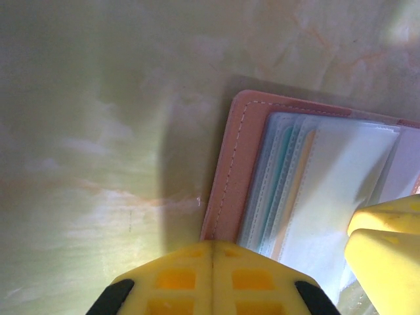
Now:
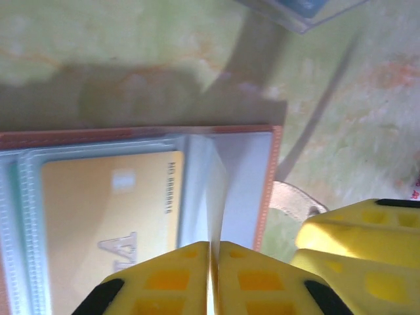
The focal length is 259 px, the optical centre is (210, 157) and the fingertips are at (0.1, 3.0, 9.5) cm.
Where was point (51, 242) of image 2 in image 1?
[294, 202]
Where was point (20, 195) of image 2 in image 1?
[285, 157]
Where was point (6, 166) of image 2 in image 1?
[282, 129]
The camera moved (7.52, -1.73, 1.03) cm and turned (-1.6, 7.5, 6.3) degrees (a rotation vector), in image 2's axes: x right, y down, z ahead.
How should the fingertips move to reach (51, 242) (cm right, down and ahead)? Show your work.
Same point in image 1: (294, 202)
Lens distortion: small
Corrected for the turn = (294, 202) rotated by (1.6, -7.5, -6.3) degrees = (261, 186)
Parallax in x = 261 - 51 = 210 px
Pixels from centre = 261 - 210 = 51 px
Depth = (focal length * move right - pixels from centre * move ahead) / parallax = (259 * 7.52 - 51 * 1.03) / 210 = (1947.68 - 52.53) / 210 = 1895.15 / 210 = 9.0 cm
Right of the camera = (x - centre x) * depth / focal length = (51 - 210) * 9.0 / 259 = -5.5 cm
Down from the camera = (y - centre y) * depth / focal length = (242 - 157) * 9.0 / 259 = 3.0 cm
Offset = (right, down, depth) - fingertips = (-5.5, 3.0, 9.0) - (0.1, 3.0, 9.5) = (-5.6, 0.0, -0.5) cm
Between the fingers? no
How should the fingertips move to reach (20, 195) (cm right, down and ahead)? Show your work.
Same point in image 1: (285, 157)
Lens distortion: small
Corrected for the turn = (285, 157) rotated by (1.6, -7.5, -6.3) degrees = (249, 144)
Parallax in x = 249 - 20 = 229 px
Pixels from centre = 249 - 210 = 39 px
Depth = (focal length * move right - pixels from centre * move ahead) / parallax = (259 * 7.52 - 39 * 1.03) / 229 = (1947.68 - 40.17) / 229 = 1907.51 / 229 = 8.3 cm
Right of the camera = (x - centre x) * depth / focal length = (20 - 210) * 8.3 / 259 = -6.1 cm
Down from the camera = (y - centre y) * depth / focal length = (195 - 157) * 8.3 / 259 = 1.2 cm
Offset = (right, down, depth) - fingertips = (-6.1, 1.2, 8.3) - (0.1, 3.0, 9.5) = (-6.2, -1.8, -1.2) cm
Between the fingers? no
